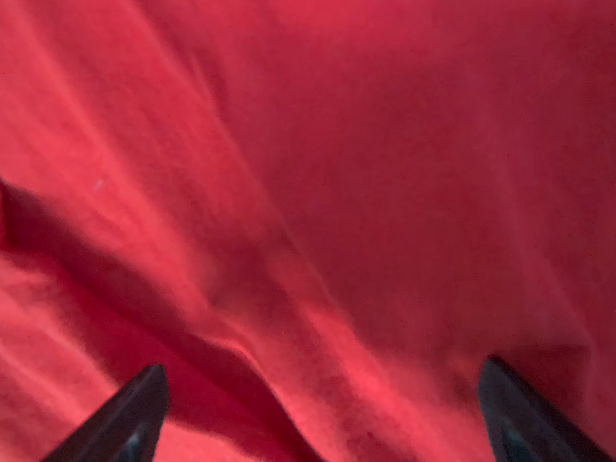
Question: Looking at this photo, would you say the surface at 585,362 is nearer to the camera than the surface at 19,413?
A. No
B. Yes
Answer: B

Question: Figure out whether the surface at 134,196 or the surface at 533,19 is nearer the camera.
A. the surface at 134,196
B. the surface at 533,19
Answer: B

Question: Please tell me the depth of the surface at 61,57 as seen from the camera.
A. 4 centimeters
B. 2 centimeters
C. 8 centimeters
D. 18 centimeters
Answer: C

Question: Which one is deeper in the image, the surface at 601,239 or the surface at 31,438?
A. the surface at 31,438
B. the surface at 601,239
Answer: A

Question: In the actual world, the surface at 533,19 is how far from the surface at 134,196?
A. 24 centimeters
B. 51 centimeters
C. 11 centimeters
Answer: C

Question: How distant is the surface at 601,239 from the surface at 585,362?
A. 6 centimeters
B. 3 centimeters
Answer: B

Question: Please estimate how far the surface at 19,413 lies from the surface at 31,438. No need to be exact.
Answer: 1 centimeter

